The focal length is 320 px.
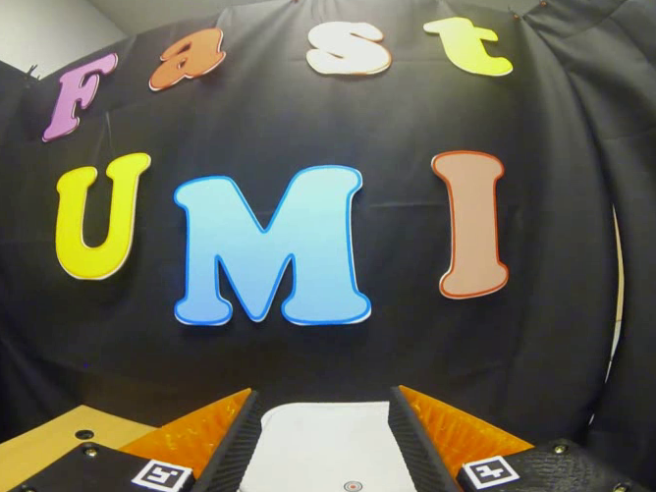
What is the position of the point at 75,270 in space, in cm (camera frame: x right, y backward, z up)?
(-56.9, -53.7, -5.5)

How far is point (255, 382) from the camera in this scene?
20.75 inches

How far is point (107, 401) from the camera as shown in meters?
0.55

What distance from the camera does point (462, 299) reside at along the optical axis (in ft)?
1.71

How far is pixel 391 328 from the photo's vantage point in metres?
0.52

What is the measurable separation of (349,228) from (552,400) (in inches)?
24.51

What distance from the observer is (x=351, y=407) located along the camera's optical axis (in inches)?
12.47

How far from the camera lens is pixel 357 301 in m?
0.51

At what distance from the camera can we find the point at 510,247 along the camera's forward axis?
0.53 metres

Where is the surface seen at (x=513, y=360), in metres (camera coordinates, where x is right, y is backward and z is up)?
(0.380, -0.520, -0.259)

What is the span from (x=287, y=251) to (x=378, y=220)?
16.5cm

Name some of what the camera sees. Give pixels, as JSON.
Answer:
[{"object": "white desktop bin", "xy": [328, 476]}]

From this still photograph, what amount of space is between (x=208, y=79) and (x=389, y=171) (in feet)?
1.55

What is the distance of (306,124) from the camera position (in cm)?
55.5

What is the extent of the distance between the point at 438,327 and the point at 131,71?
1010mm
